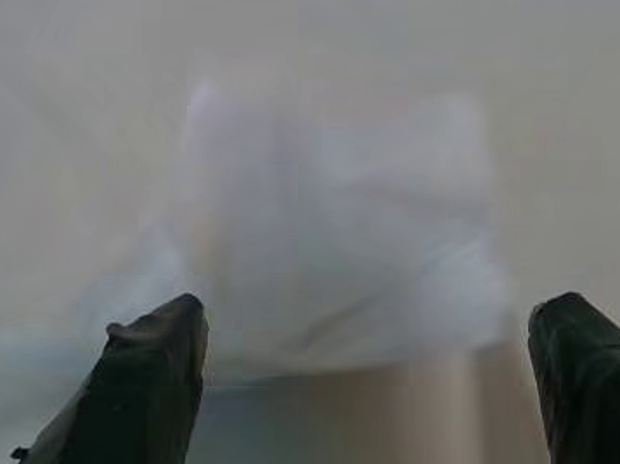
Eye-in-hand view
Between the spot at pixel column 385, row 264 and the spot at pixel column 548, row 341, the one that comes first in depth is the spot at pixel column 548, row 341.
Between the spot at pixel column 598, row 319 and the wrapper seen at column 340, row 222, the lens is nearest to the spot at pixel column 598, row 319.
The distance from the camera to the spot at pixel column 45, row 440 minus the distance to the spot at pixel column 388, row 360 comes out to -4.3 cm.
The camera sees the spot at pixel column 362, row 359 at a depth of 11.8 cm.
